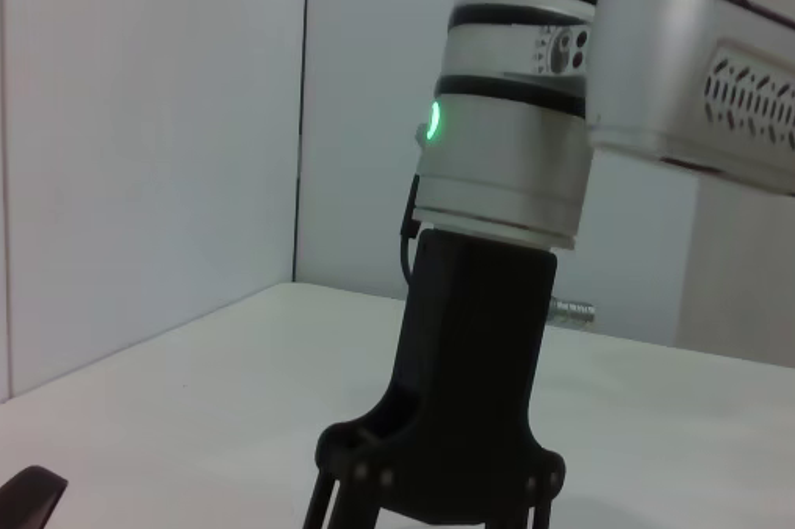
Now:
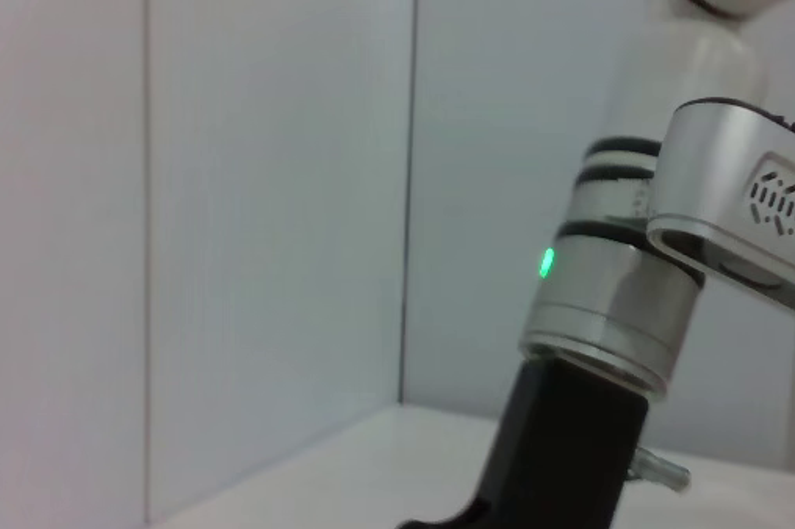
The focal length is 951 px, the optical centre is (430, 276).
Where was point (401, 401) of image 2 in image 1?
[294, 279]
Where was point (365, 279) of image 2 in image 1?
[254, 147]
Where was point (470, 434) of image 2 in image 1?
[370, 312]
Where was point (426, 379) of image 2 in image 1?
[320, 257]
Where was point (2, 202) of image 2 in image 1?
out of view
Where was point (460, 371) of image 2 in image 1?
[356, 249]
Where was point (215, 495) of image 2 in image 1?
[85, 369]
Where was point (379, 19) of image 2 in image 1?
out of view
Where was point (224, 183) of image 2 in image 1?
[88, 25]
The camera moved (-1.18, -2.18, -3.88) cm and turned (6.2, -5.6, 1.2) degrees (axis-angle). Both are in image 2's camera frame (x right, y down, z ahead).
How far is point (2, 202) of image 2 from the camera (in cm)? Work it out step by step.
In image 1: out of view, so can't triangulate
Estimated depth ≈ 51.2 cm
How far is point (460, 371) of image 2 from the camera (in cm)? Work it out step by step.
In image 1: (356, 249)
Lens distortion: small
Corrected for the turn = (356, 249) rotated by (-6.2, 5.6, -1.2) degrees = (450, 353)
Shift in y = 353 − 371 = -18 px
Pixels from centre = 353 − 276 = 77 px
Depth = (focal length × move down − pixels from centre × move ahead) / shift = (951 × (-2.18) − 77 × (-3.88)) / (-18) = (-2073.18 − (-298.76)) / (-18) = -1774.42 / (-18) = 98.6 cm
